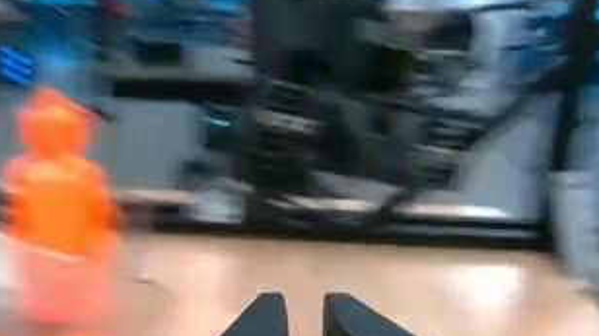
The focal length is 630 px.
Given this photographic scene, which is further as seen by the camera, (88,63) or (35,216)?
(88,63)

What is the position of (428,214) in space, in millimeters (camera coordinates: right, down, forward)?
(174, 65, 877)

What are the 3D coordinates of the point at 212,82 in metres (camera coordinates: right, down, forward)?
(-0.170, -0.165, 1.224)

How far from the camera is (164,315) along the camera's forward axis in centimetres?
58.1

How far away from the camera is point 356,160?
49.4 centimetres

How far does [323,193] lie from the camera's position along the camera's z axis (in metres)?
0.888

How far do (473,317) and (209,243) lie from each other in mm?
320

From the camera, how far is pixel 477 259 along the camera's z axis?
0.781 m

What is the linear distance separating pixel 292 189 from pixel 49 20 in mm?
4655

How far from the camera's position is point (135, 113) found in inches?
49.03

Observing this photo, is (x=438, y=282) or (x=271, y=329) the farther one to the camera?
(x=438, y=282)

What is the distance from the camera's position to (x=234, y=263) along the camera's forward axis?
71.9 centimetres

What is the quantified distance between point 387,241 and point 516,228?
177mm

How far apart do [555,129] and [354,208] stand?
264mm

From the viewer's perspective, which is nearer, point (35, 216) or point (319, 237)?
point (35, 216)

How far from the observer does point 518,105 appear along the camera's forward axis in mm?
800

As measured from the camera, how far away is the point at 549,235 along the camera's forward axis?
815 mm

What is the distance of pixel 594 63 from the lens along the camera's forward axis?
763mm

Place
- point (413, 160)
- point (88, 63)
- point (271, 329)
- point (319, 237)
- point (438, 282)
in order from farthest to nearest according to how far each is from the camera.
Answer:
point (88, 63)
point (319, 237)
point (438, 282)
point (413, 160)
point (271, 329)

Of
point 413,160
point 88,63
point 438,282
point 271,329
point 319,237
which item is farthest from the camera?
point 88,63

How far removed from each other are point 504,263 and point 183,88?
0.703m

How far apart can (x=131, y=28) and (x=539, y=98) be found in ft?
2.613

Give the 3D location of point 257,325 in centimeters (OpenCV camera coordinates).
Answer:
(-0.6, 2.3, 9.0)
